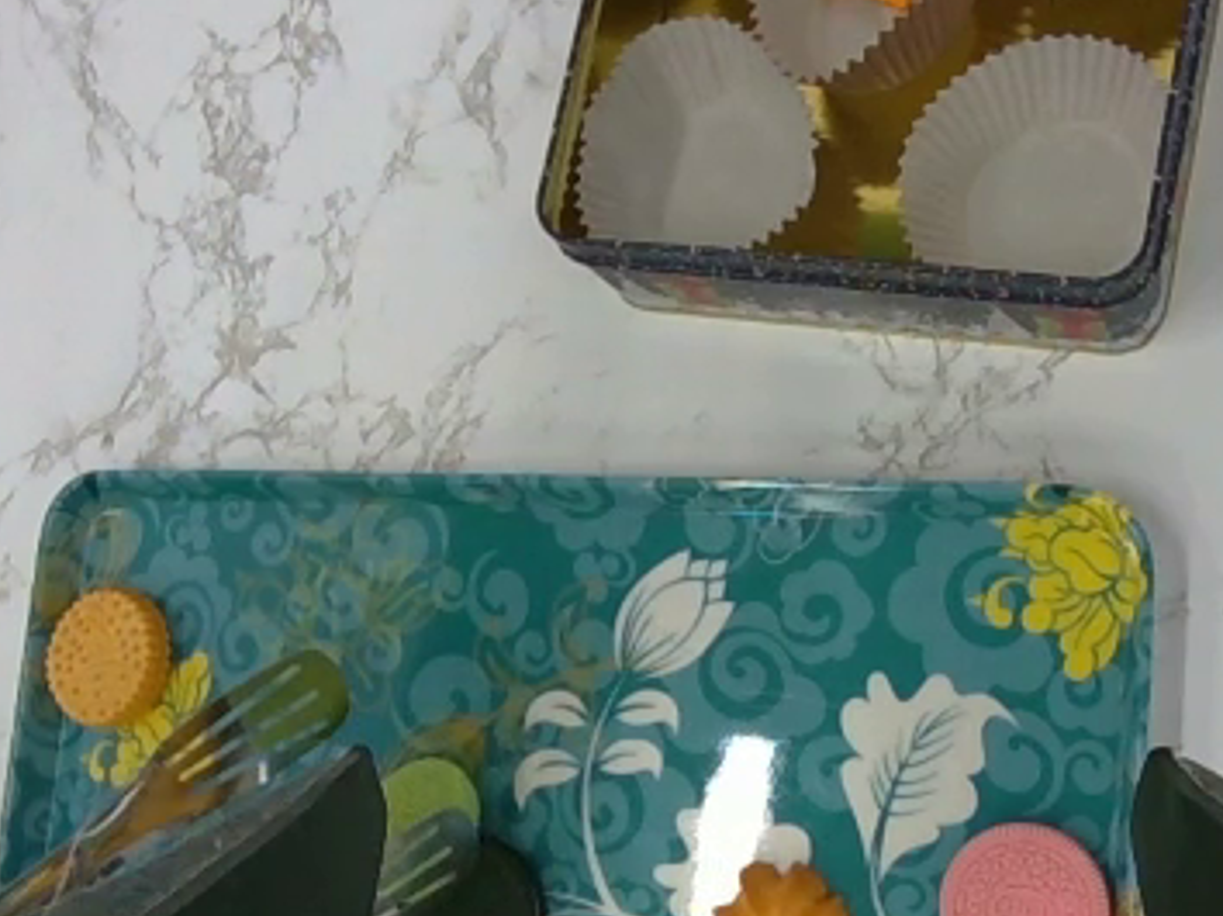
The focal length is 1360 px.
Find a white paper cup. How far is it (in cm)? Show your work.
Location: (692, 133)
Edge pixels: (585, 134), (810, 134)
Size in pixels = 810 - 585 = 225 px
Actual size: about 6.6 cm
Distance = focal length * actual size / size in pixels = 1360 * 6.6 / 225 = 39.9 cm
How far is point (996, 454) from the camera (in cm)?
38.3
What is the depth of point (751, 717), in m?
0.39
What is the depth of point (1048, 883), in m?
0.35
